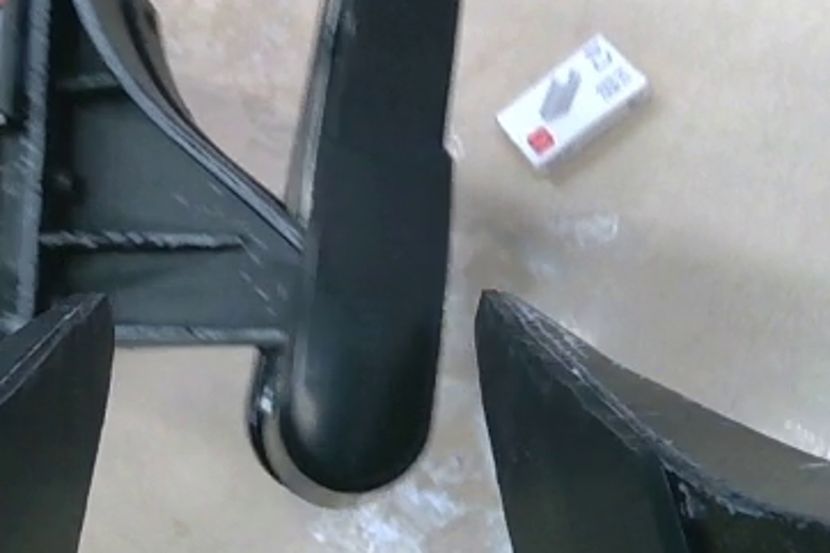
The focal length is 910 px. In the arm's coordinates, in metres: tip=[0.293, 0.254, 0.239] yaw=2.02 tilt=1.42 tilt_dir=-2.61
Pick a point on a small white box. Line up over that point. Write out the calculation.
Small white box: at (588, 92)
Where the gripper would land: (593, 524)
Gap right in the image ≈ 0.030 m
Gap up in the image ≈ 0.157 m
Image right, in the arm's axes = (cos(yaw), sin(yaw)) = (cos(2.02), sin(2.02)) = (-0.434, 0.901)
Image up, in the arm's axes = (-sin(yaw), cos(yaw)) = (-0.901, -0.434)
Move = gap right * image right + gap up * image up = 0.030 * (-0.434, 0.901) + 0.157 * (-0.901, -0.434) = (-0.154, -0.041) m
Target = tip + move = (0.293, 0.254) + (-0.154, -0.041) = (0.139, 0.213) m
Length of the move = sqrt((-0.154)^2 + (-0.041)^2) = 0.159 m
Lined up to begin with (within 0.02 m)? 0.159 >= 0.02, so no
